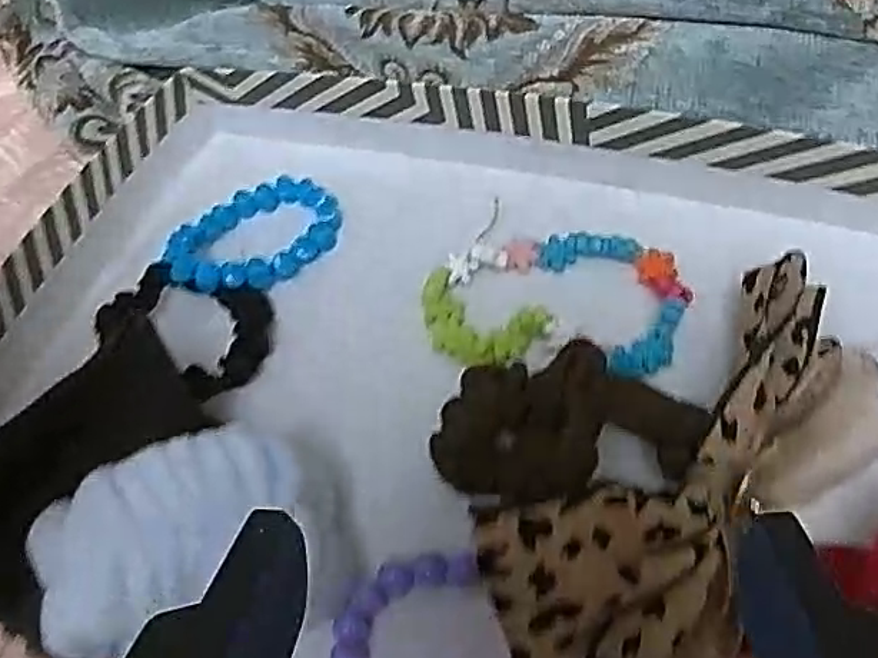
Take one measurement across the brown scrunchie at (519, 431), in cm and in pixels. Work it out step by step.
Physical size ≈ 7.0 cm
Opposite edges: (432, 437), (686, 403)
Apparent size = √((686 − 432)² + (437 − 403)²) = 256 px
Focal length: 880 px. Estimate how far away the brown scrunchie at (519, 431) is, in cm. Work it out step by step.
Distance from the camera = focal length × physical size ÷ apparent size = 880 × 7.0 ÷ 256 = 24.1 cm
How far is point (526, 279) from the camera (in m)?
0.29
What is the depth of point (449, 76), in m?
0.36
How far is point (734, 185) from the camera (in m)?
0.29
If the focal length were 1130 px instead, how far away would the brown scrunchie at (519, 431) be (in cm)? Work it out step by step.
Distance from the camera = focal length × physical size ÷ apparent size = 1130 × 7.0 ÷ 256 = 30.9 cm
